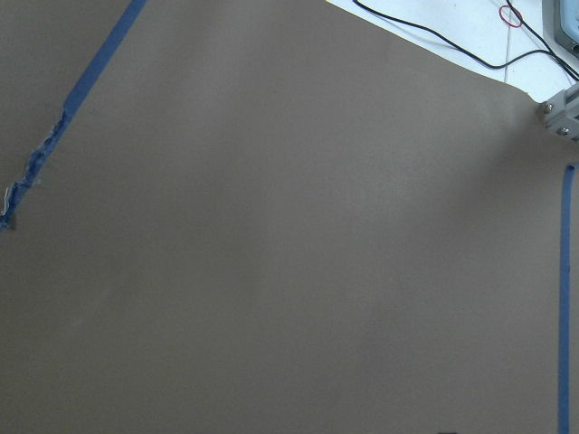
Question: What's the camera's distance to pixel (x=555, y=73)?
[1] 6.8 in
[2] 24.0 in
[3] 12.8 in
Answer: 2

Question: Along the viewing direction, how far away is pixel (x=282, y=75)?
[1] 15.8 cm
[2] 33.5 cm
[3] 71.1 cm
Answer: 2

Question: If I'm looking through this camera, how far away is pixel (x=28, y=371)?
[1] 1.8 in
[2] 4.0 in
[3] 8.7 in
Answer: 3

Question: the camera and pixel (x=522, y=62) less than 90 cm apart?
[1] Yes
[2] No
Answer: 1

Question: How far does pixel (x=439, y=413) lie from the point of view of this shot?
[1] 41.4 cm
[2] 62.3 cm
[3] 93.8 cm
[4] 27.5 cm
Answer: 4

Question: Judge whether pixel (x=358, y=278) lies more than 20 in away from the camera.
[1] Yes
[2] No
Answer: 2

